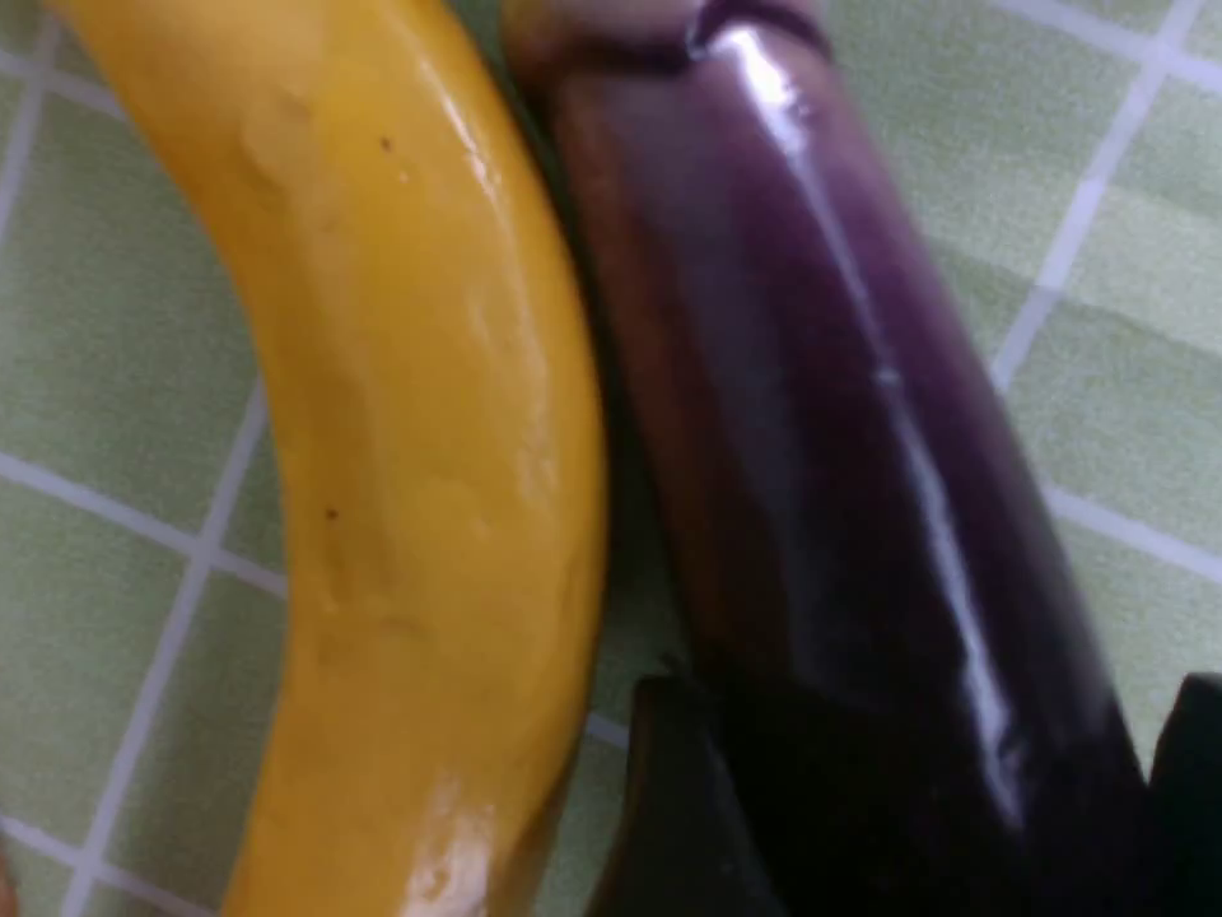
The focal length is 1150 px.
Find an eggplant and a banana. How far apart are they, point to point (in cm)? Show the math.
Eggplant: pixel (812, 383), depth ≈ 9.6 cm
Banana: pixel (418, 420), depth ≈ 10.0 cm
Gap in the image plane ≈ 3.3 cm
Depth gap = 10.0 - 9.6 = 0.4 cm
Straight-line distance = √(gap in the image plane² + depth gap²) = √(3.3² + 0.4²) = 3.3 cm
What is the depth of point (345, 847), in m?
0.11
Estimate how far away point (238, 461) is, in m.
0.14
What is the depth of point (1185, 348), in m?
0.13
